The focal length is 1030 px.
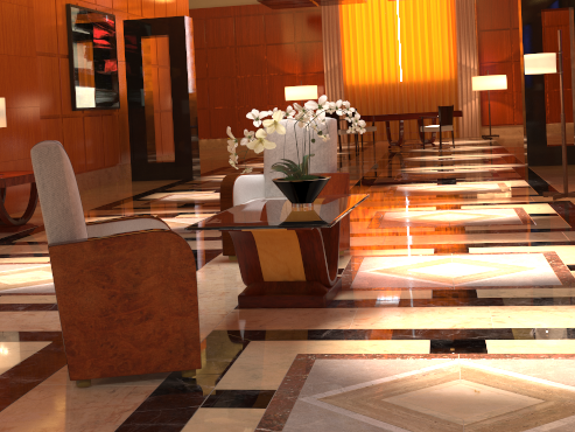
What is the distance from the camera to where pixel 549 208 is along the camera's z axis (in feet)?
31.4

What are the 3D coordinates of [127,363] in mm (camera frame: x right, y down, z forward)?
(-623, 573, 4041)

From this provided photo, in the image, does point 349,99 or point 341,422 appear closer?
point 341,422

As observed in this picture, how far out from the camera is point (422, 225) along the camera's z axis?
8.72 meters

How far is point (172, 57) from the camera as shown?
51.2 ft

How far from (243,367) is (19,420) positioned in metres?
1.00

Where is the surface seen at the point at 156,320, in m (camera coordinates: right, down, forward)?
(-0.51, 0.41, 4.05)

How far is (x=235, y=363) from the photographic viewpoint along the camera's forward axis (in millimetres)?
4358

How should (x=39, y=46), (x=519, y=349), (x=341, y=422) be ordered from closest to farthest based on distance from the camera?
1. (x=341, y=422)
2. (x=519, y=349)
3. (x=39, y=46)

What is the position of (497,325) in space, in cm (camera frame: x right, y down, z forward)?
(96, 50, 489)

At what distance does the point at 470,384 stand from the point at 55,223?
1691mm

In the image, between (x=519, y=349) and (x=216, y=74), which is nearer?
(x=519, y=349)

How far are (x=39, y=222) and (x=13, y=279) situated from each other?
12.1ft

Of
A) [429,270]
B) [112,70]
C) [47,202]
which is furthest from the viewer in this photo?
[112,70]

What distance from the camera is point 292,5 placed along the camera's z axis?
23.0 meters

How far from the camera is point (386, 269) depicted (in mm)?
6600

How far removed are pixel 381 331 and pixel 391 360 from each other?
55cm

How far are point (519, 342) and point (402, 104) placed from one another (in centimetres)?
2237

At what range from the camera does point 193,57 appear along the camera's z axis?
628 inches

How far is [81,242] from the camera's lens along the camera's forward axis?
3.96 m

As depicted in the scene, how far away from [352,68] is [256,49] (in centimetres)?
260

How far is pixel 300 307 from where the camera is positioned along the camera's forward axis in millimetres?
5475
